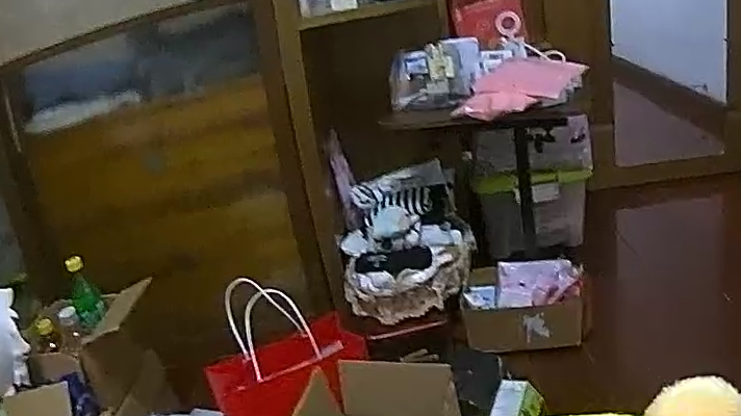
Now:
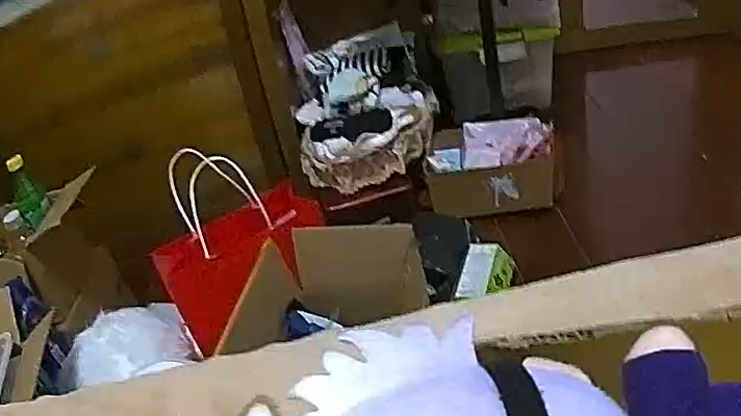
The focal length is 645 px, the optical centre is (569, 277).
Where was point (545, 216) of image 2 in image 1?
[573, 354]
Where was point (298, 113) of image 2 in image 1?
[343, 243]
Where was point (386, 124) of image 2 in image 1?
[426, 261]
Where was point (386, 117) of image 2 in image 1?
[427, 254]
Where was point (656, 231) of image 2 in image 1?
[677, 368]
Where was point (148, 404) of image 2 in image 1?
out of view
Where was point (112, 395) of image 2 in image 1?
out of view
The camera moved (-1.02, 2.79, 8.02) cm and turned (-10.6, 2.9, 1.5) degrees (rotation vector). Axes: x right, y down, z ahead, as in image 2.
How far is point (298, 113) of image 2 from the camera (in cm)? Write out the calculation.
In image 1: (343, 243)
Lens distortion: too large to triangulate
Estimated depth ≈ 115.6 cm
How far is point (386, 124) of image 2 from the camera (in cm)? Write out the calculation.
In image 1: (426, 261)
Lens distortion: too large to triangulate
Estimated depth ≈ 112.5 cm
